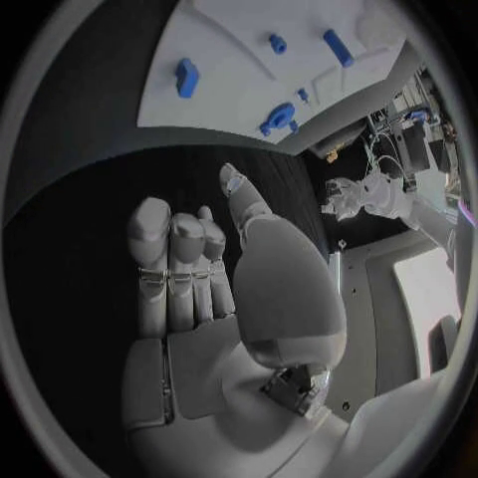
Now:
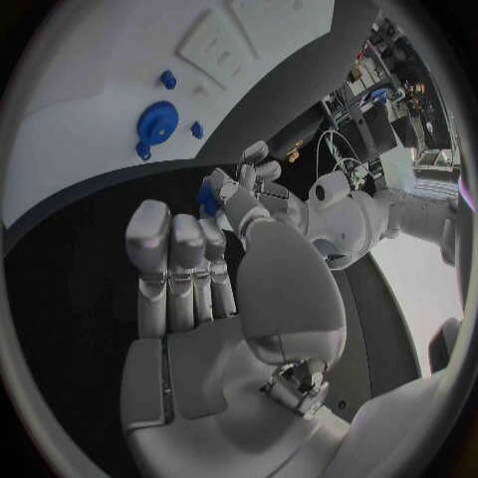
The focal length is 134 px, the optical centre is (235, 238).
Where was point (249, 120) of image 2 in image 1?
[316, 125]
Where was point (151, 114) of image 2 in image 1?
[285, 109]
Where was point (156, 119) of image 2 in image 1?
[285, 114]
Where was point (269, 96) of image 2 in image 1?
[335, 111]
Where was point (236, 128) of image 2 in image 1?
[307, 129]
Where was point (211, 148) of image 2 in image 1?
[287, 140]
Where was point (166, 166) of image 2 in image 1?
[259, 145]
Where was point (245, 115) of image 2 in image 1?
[316, 121]
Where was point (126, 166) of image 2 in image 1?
[245, 135]
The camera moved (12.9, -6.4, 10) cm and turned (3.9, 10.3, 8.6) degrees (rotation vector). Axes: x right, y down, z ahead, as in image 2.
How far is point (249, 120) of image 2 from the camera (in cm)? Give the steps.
Match in image 1: (316, 125)
Lens distortion: too large to triangulate
Depth by eye: about 32.2 cm
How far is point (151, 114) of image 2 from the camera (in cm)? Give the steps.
Match in image 1: (285, 109)
Lens distortion: too large to triangulate
Depth by eye: about 11.8 cm
